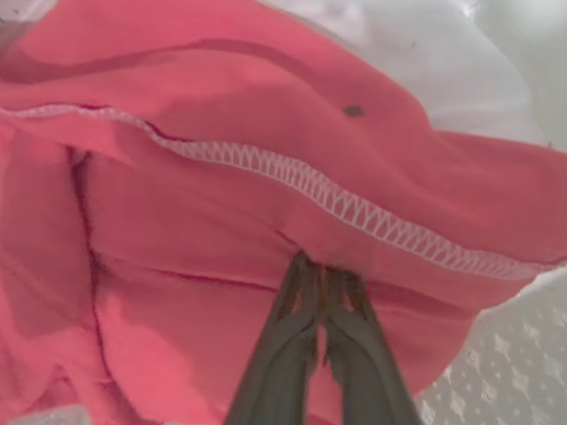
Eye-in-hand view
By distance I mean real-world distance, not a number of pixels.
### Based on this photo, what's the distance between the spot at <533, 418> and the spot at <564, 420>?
1.1 cm

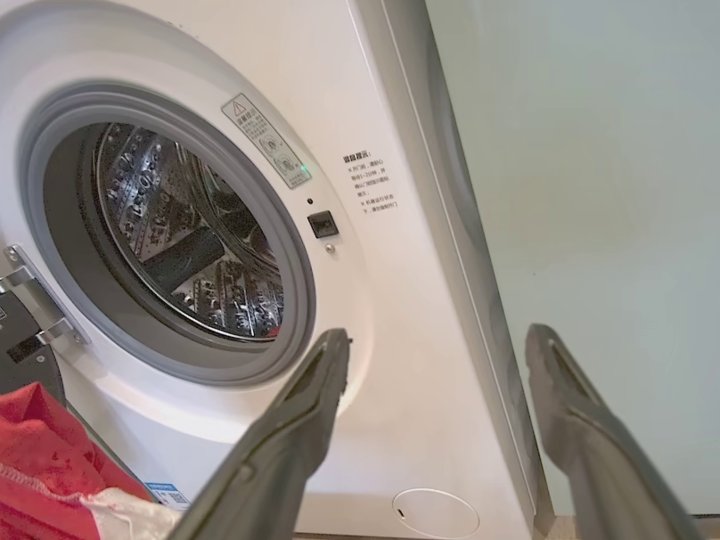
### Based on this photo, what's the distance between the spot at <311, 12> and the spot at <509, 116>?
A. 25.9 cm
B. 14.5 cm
B

